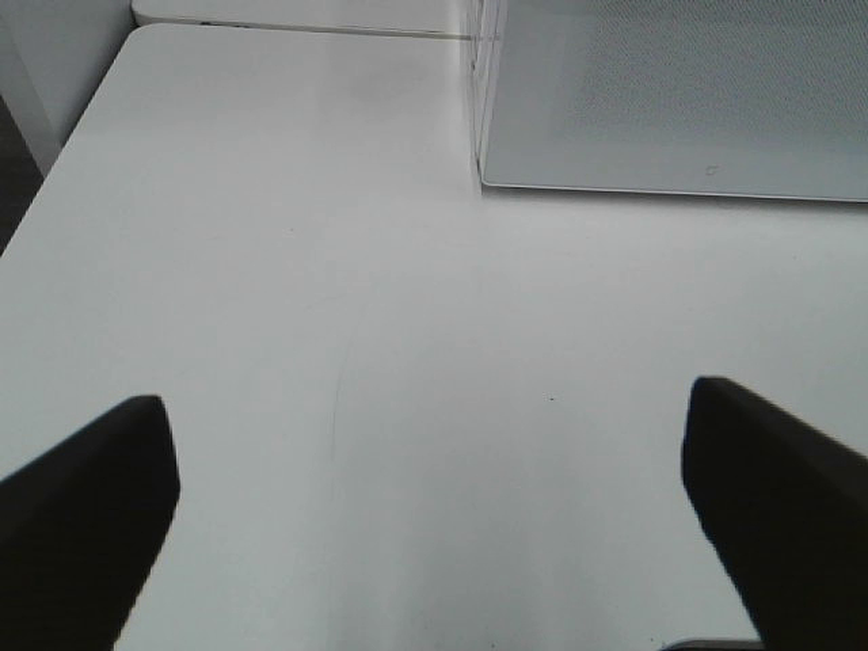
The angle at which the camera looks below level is 52 deg.
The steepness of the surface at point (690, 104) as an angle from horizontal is 90 deg.
